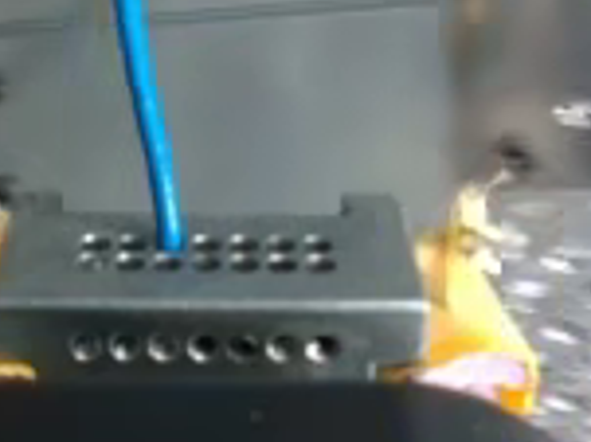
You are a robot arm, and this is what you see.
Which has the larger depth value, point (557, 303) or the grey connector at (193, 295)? Point (557, 303).
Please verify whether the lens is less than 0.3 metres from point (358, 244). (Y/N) Y.
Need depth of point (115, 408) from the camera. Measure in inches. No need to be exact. 3 inches.
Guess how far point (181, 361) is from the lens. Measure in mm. 114 millimetres.
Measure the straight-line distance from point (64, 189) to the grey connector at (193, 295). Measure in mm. 220 millimetres.
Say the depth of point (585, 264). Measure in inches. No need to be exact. 12 inches.
